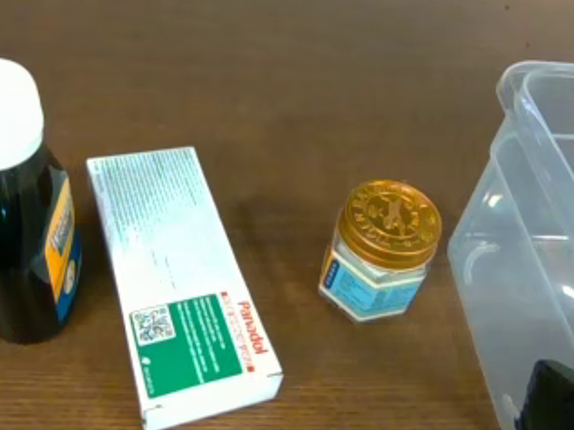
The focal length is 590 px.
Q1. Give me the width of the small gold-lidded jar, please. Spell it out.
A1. Four centimetres

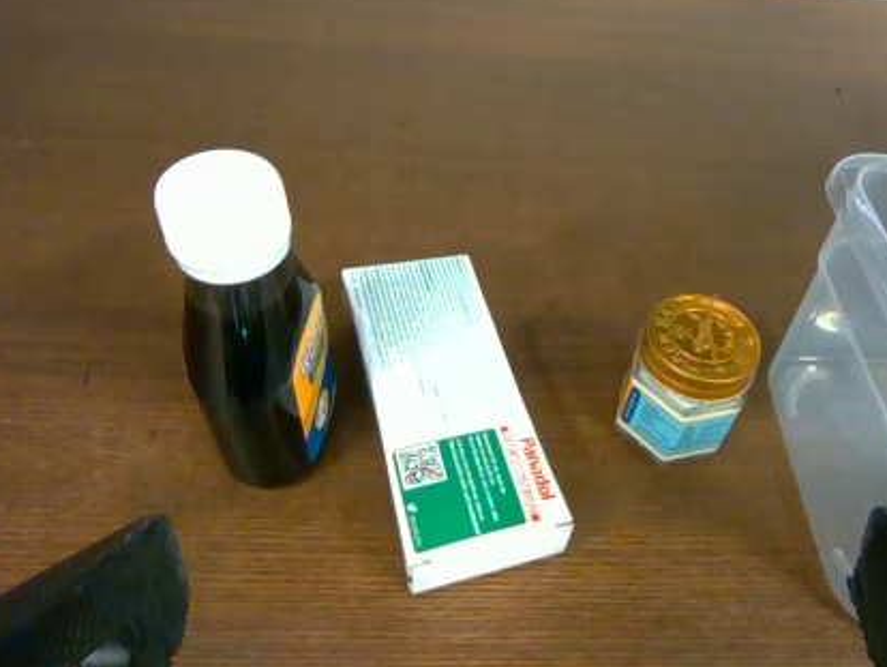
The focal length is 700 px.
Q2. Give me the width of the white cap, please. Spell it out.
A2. Three centimetres

